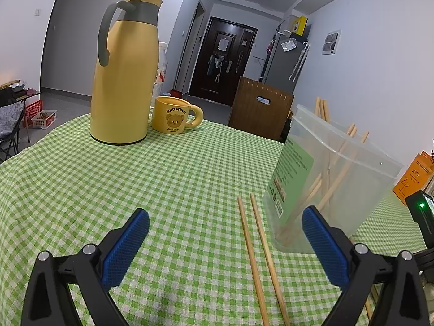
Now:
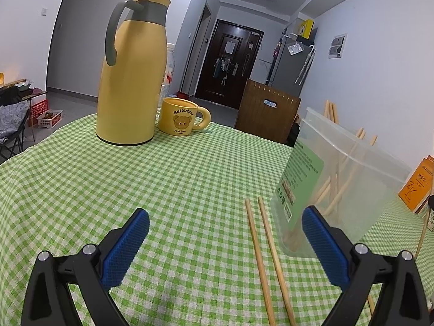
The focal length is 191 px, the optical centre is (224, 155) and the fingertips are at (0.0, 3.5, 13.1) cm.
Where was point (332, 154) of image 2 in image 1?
[323, 151]
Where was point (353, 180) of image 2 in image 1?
[345, 176]
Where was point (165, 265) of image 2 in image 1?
[159, 262]
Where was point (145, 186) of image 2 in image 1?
[139, 184]
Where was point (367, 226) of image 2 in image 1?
[359, 222]
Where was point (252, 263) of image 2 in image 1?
[244, 259]
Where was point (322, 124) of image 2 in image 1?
[311, 121]
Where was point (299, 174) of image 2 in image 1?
[289, 171]
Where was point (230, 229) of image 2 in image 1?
[223, 226]
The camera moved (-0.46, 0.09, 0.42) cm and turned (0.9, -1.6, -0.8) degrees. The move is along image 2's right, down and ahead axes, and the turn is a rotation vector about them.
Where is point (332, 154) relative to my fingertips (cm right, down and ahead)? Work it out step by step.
In image 1: (323, 151)
Lens distortion: too large to triangulate
Estimated depth ≈ 17.3 cm
Right of the camera ≈ 11.1 cm
Down from the camera ≈ -0.1 cm
From the fingertips = (right, down, depth) - fingertips = (11.1, -0.1, 17.3) - (0.0, 3.5, 13.1) = (11.1, -3.6, 4.2) cm
Would closing now pinch that exact spot? no
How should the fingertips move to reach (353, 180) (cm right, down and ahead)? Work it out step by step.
In image 1: (345, 176)
Lens distortion: too large to triangulate
Estimated depth ≈ 16.5 cm
Right of the camera ≈ 13.5 cm
Down from the camera ≈ 2.5 cm
From the fingertips = (right, down, depth) - fingertips = (13.5, 2.5, 16.5) - (0.0, 3.5, 13.1) = (13.5, -1.0, 3.4) cm
Would closing now pinch that exact spot? no
